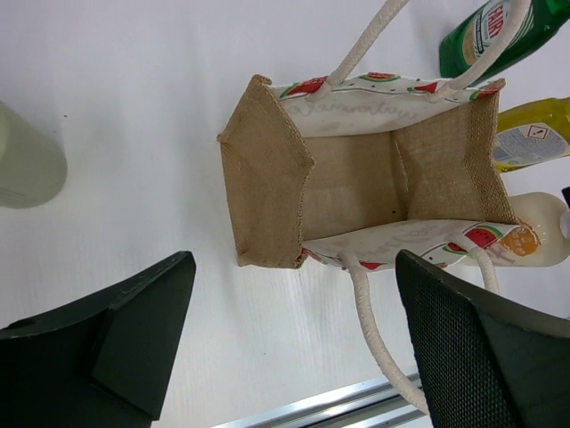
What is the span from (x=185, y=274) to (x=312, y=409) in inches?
11.91

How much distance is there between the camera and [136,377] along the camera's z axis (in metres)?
0.10

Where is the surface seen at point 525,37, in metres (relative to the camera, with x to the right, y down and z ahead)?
(0.259, -0.194, 0.378)

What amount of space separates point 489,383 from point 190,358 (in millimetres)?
313

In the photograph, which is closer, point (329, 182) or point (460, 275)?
point (329, 182)

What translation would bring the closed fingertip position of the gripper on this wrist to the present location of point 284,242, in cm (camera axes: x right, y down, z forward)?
(-0.5, 0.0, 9.8)

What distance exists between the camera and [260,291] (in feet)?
1.19

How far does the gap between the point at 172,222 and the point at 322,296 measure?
17.9 cm

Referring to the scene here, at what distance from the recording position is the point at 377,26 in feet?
0.64

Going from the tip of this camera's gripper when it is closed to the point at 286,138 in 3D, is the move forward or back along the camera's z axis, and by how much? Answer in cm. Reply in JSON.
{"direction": "forward", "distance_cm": 8.9}

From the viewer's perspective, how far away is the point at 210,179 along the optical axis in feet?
1.18

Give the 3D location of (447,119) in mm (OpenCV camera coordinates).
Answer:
(153, -92, 335)

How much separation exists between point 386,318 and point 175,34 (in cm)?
39.2

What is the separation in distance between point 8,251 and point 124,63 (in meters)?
0.20

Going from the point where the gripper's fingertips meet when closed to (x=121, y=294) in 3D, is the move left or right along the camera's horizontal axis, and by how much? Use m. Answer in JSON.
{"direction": "left", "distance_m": 0.048}

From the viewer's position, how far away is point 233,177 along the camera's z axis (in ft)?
1.15

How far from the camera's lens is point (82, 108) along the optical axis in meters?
0.33

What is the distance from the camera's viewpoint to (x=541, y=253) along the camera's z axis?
35.0 cm

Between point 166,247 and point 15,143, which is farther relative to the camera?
point 166,247

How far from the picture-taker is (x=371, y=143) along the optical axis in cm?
41.9

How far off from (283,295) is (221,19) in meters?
0.31

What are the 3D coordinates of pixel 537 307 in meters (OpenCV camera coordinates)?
(0.349, 0.130, 0.484)

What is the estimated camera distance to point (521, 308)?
85 mm

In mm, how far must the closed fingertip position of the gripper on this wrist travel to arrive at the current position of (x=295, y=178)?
102

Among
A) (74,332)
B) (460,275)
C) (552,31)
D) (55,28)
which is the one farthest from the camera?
(460,275)

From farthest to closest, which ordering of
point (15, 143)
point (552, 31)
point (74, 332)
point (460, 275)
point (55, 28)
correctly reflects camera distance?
point (460, 275) > point (552, 31) > point (55, 28) > point (15, 143) > point (74, 332)
